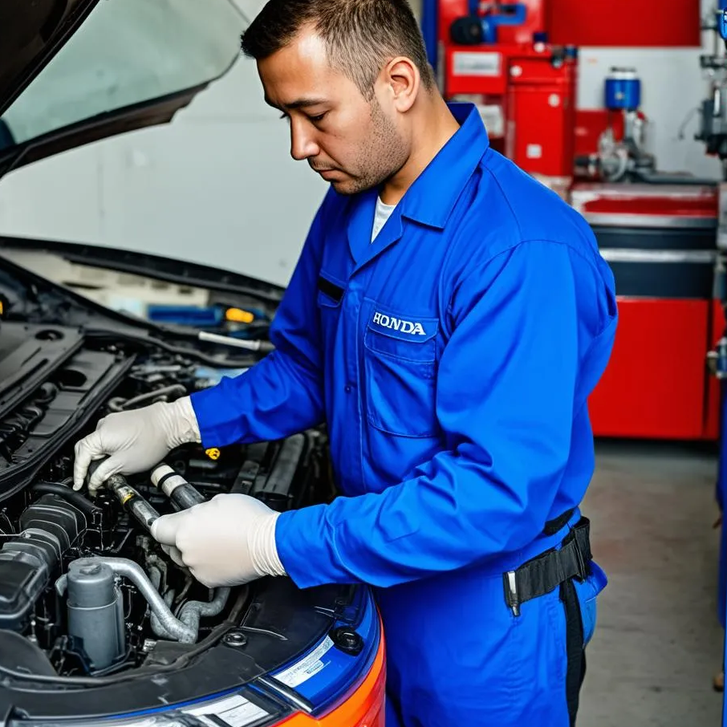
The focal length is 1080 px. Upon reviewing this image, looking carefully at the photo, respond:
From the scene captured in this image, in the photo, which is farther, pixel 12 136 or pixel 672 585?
pixel 672 585

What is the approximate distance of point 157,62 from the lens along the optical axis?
271 cm

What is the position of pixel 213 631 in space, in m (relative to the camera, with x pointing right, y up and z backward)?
(-0.21, -0.37, -1.51)

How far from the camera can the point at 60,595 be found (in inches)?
58.5

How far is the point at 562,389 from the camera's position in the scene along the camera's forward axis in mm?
1501

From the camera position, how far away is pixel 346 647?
4.92 feet

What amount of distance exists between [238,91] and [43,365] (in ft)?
12.8

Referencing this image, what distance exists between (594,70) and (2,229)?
337 cm

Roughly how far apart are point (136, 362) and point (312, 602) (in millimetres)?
1195

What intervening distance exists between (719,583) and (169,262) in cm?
200

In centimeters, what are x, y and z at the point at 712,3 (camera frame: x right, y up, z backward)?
(161, 166, -497)

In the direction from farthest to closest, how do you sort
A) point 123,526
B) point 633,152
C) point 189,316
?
point 633,152, point 189,316, point 123,526

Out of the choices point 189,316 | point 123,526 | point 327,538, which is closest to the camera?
point 327,538

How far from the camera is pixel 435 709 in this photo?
5.67ft

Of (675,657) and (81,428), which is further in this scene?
(675,657)

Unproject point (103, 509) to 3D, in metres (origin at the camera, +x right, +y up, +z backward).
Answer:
(-0.44, -0.25, -1.82)

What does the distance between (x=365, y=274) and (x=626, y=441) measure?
3615mm

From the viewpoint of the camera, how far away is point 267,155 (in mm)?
5892

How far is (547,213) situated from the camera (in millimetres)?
1592

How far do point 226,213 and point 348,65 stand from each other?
14.9 ft

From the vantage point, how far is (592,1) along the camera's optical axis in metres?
5.22

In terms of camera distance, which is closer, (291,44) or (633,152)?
(291,44)

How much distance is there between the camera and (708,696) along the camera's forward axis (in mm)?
2914
